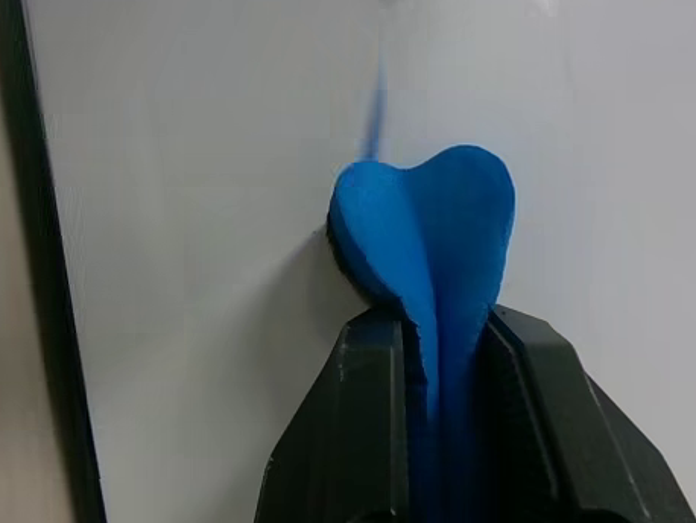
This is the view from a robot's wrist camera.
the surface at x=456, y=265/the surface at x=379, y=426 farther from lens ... surface at x=456, y=265
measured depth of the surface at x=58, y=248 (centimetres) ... 10.8
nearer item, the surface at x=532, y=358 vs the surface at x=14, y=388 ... surface at x=532, y=358
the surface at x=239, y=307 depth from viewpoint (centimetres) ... 10.6
